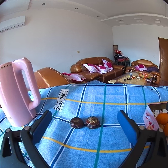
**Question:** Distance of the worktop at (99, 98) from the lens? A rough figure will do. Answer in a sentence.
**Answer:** The worktop at (99, 98) lies at roughly 0.3 m from the camera.

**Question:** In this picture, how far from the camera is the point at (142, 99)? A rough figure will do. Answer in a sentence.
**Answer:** The range from the camera to the point at (142, 99) is 0.2 m.

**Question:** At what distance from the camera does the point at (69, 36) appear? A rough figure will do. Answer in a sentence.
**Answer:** The point at (69, 36) sits 2.2 m from the camera.

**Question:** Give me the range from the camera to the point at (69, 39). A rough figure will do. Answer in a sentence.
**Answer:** The z-distance from the camera to the point at (69, 39) is 2.2 m.

